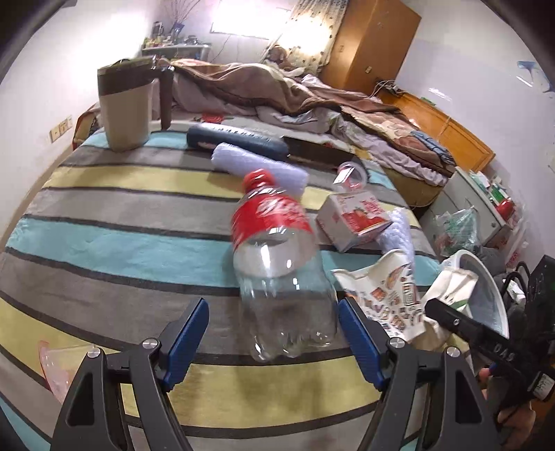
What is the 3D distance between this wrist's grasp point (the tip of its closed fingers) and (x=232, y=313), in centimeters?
3.8

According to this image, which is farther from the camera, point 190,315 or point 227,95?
point 227,95

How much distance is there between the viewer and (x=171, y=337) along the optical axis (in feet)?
0.255

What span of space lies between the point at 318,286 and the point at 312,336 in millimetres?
30

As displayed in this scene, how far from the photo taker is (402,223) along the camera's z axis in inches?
8.84

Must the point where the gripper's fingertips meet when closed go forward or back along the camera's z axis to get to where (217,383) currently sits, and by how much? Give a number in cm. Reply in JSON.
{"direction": "back", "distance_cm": 1.9}

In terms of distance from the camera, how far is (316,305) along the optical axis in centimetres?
11.8

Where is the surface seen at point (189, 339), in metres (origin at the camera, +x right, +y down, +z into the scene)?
(-0.040, 0.045, 0.087)

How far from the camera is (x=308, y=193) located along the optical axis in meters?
0.263

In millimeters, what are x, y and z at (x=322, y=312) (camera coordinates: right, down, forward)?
(28, 40, 118)

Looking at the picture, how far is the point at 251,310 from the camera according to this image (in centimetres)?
12.0

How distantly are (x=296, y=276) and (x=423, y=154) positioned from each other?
3.801ft

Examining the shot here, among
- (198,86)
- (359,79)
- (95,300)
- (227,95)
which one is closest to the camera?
(95,300)

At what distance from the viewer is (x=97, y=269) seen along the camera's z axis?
0.129 metres

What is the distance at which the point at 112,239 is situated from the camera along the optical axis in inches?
5.90

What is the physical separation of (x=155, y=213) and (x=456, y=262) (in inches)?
17.26

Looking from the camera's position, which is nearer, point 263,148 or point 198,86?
point 263,148

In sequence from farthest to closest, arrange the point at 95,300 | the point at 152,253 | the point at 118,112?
the point at 118,112 > the point at 152,253 > the point at 95,300

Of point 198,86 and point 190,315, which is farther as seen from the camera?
point 198,86

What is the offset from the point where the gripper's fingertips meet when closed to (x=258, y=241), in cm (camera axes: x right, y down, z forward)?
(-1.0, -3.6, 0.0)

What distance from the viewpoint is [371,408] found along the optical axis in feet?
0.381

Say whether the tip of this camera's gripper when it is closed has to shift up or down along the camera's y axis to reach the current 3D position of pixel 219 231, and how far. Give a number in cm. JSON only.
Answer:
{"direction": "up", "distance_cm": 4.5}

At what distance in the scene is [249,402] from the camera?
10.8 cm

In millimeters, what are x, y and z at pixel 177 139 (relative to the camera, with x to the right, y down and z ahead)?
(-150, -159, 275)

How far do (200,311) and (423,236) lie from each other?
32.7 cm

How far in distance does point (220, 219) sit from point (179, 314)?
0.320 feet

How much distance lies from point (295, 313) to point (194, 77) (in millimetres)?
759
